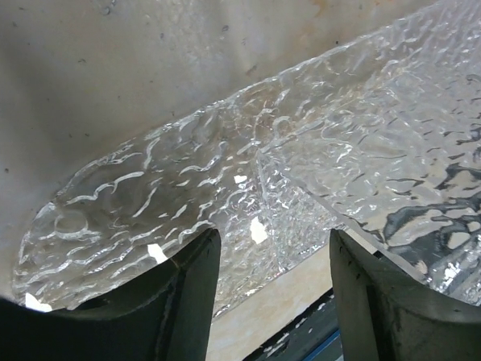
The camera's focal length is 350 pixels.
(1) Would you say the plastic sheet located at (x=186, y=180) is less than 0.027 meters from the gripper's fingertips?
Solution: no
